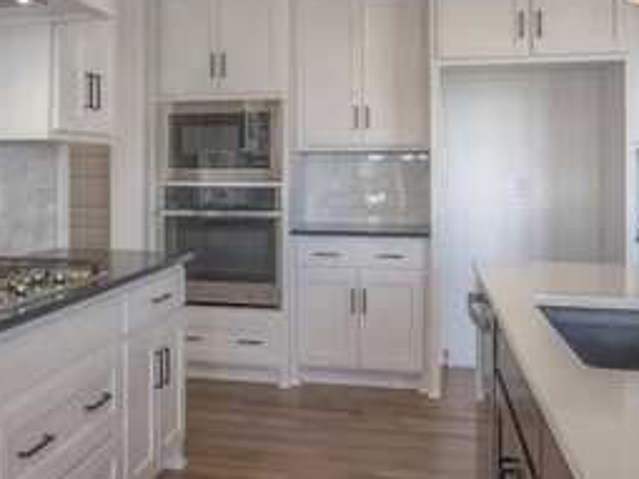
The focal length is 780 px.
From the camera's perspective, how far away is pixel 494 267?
2738 millimetres

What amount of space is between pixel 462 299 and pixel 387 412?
1234 millimetres

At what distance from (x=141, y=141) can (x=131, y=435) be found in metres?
2.10

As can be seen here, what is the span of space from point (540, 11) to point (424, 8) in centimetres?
62

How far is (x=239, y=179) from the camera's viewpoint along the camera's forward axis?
4334 millimetres

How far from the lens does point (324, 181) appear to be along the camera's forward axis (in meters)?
4.93

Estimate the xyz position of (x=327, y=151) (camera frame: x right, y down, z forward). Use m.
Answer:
(0.03, -0.54, 4.72)

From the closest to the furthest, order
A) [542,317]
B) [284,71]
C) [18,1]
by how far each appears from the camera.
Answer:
[542,317] < [18,1] < [284,71]

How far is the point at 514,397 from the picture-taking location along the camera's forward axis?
187 cm

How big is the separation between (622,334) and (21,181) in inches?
85.9

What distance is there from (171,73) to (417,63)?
4.64ft

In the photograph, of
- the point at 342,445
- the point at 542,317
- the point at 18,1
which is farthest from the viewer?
the point at 342,445

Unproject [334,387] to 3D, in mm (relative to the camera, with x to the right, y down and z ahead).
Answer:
(64, 822, 4519)

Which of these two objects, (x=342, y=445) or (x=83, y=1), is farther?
(x=342, y=445)

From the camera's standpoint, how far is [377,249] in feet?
14.4

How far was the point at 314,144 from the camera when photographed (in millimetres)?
4611

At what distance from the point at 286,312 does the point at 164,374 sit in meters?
1.56

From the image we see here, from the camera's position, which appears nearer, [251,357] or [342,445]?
[342,445]

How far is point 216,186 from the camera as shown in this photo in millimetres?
4353

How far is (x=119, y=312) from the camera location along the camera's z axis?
99.2 inches

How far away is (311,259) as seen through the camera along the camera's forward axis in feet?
14.6

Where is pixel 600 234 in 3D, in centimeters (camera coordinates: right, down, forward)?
(163, -5, 487)

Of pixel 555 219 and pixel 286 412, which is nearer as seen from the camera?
pixel 286 412
